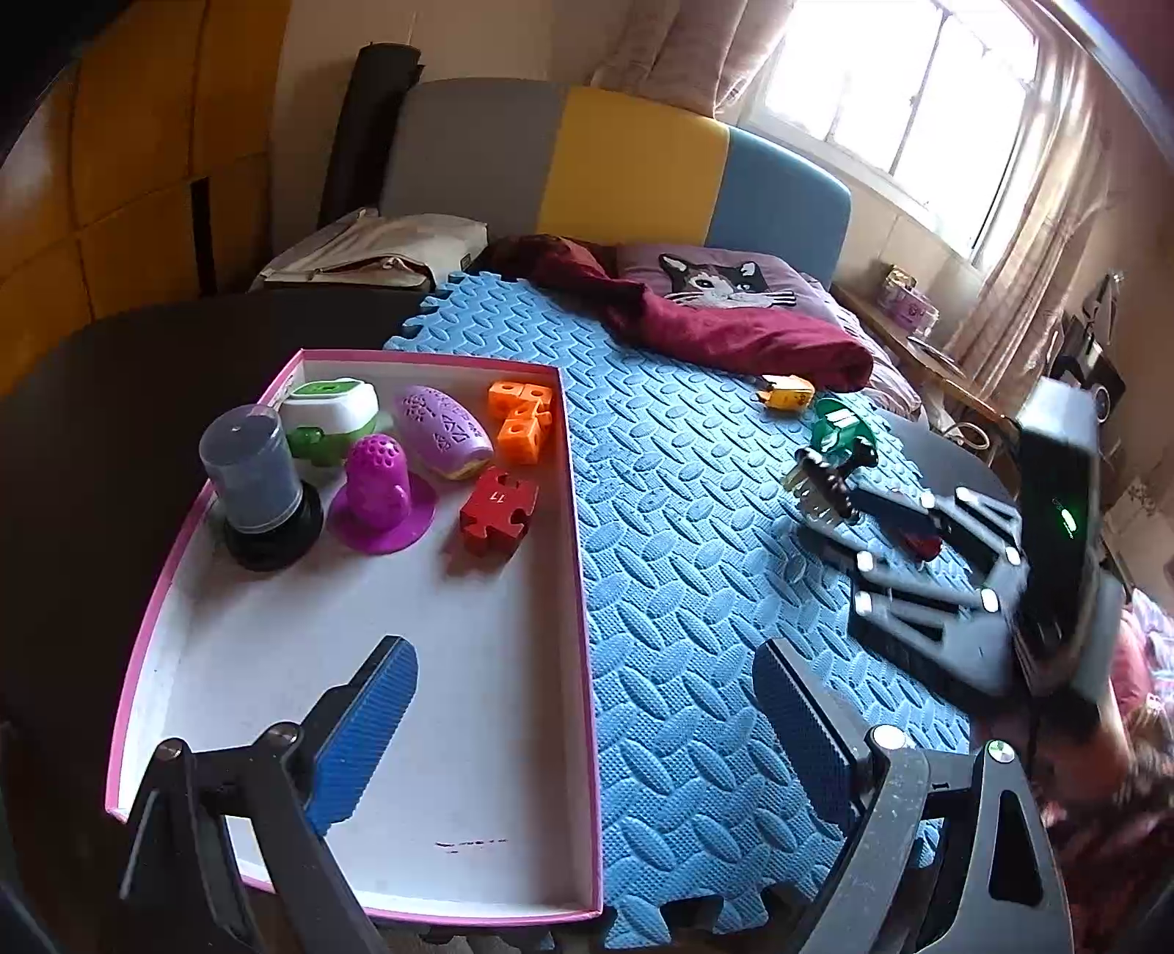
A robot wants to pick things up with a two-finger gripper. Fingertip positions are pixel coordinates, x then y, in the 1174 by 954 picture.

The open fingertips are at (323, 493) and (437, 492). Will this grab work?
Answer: Yes

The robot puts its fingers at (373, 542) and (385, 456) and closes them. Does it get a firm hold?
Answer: Yes

